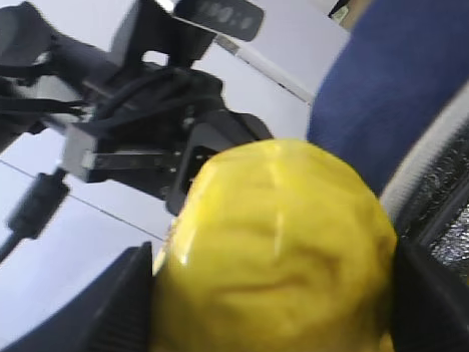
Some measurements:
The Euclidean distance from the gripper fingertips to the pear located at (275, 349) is 23mm.
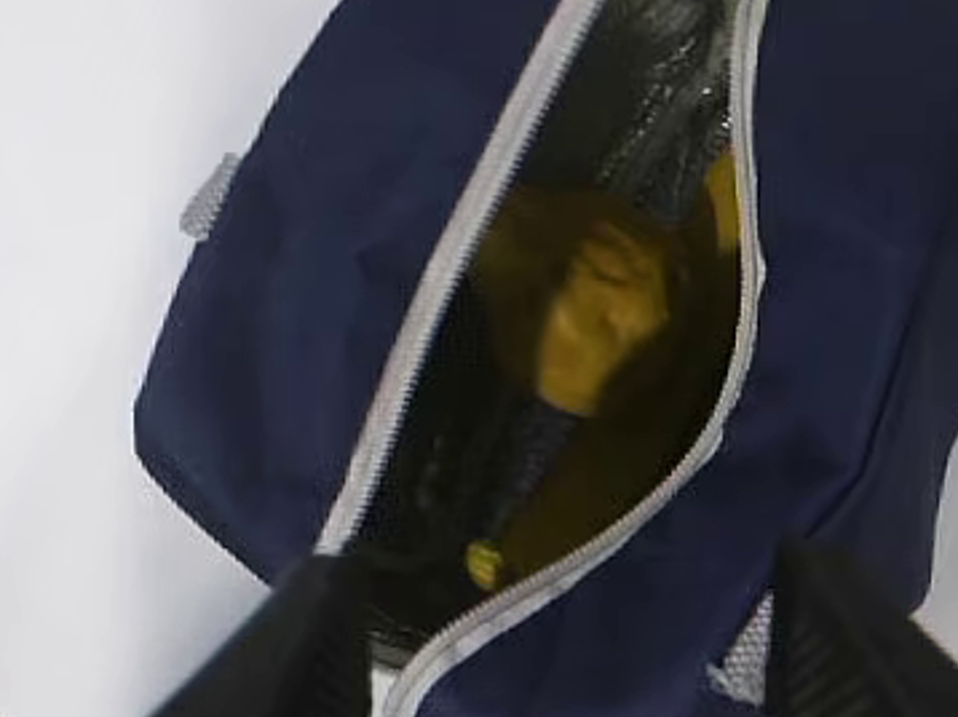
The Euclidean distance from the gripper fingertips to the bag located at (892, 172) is 145mm.
